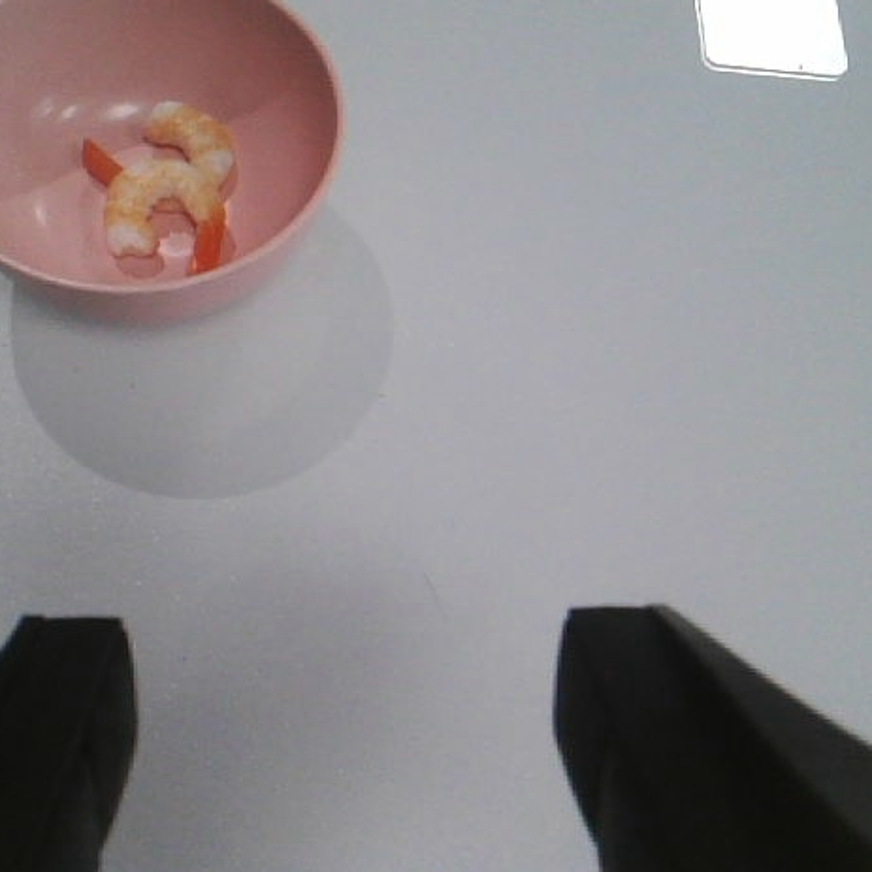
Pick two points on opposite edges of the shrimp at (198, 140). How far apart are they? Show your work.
Real span ≈ 3.5 cm
Edges: (153, 111), (232, 162)
Span in pixels = √((232 - 153)² + (162 - 111)²) = 94 px
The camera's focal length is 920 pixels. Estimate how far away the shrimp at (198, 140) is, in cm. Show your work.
Depth = focal length × real span / span in pixels = 920 × 3.5 / 94 = 34.3 cm
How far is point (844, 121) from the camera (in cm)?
39.4
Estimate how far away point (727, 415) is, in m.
0.34
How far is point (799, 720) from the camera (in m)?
0.09
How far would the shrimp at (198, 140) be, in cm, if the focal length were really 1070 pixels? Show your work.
Depth = focal length × real span / span in pixels = 1070 × 3.5 / 94 = 39.8 cm
